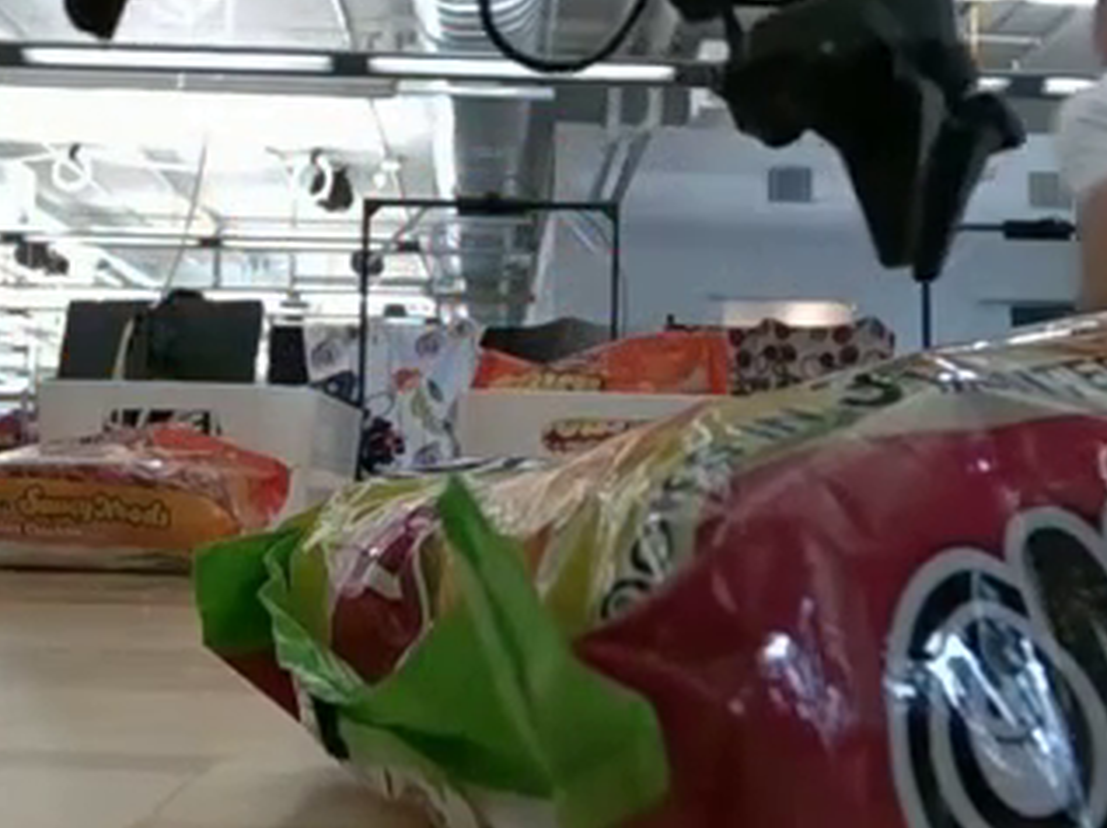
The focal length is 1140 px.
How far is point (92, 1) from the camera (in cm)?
55.6
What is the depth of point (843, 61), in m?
0.475
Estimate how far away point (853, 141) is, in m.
0.500
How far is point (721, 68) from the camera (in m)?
0.552
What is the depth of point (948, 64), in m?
0.521
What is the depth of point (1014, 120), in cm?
56.0
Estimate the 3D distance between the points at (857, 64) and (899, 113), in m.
0.027
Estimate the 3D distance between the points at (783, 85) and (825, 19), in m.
0.046
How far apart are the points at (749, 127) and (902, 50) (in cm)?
11.8
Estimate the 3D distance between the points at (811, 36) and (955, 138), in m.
0.120
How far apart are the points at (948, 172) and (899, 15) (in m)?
0.104
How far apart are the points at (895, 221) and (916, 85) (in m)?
0.058
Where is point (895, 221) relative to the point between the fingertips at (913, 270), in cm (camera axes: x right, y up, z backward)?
-1.4, 1.9, 2.0
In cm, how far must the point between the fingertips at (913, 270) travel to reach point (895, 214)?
3.4
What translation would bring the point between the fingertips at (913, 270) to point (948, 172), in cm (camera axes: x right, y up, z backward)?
2.2, 4.7, -1.7
